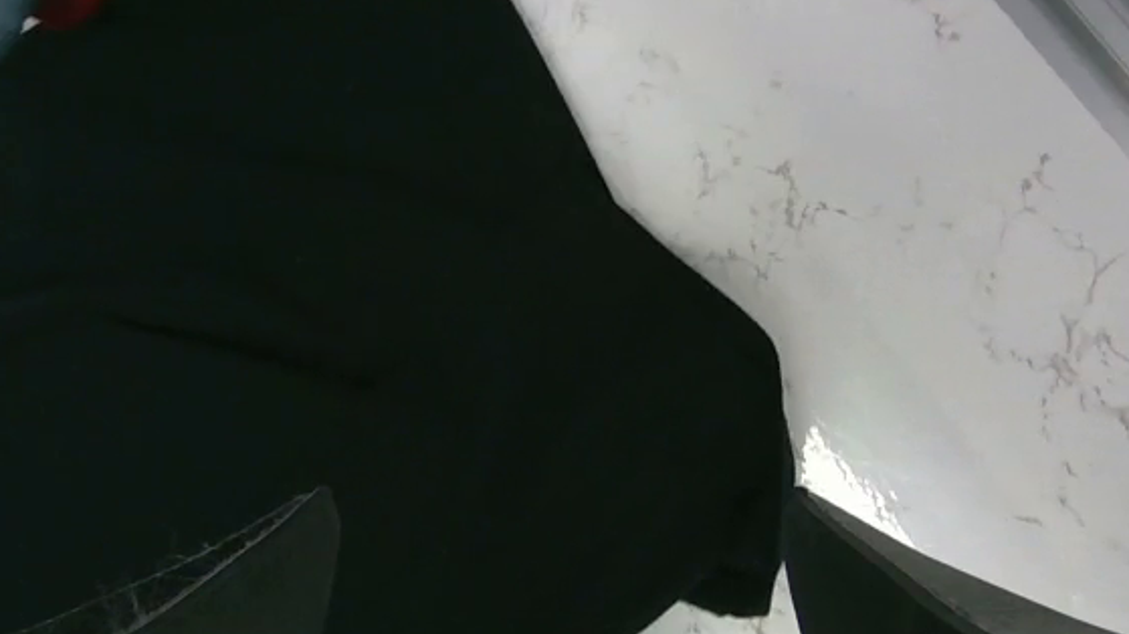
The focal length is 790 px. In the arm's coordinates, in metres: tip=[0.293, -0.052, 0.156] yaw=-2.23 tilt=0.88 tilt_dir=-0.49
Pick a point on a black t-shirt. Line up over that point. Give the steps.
Black t-shirt: pixel (330, 322)
Spot straight below the gripper: (640, 457)
Gap right in the image ≈ -0.120 m
Gap up in the image ≈ 0.052 m
Image right, in the arm's axes = (cos(yaw), sin(yaw)) = (cos(-2.23), sin(-2.23)) = (-0.612, -0.790)
Image up, in the arm's axes = (-sin(yaw), cos(yaw)) = (0.790, -0.612)
Move = gap right × image right + gap up × image up = -0.120 × (-0.612, -0.790) + 0.052 × (0.790, -0.612) = (0.115, 0.063) m
Target = tip + move = (0.293, -0.052) + (0.115, 0.063) = (0.408, 0.011) m
Distance to move = √(0.115² + 0.063²) = 0.131 m
Already lined up (within 0.02 m)? 0.131 ≥ 0.02, so no
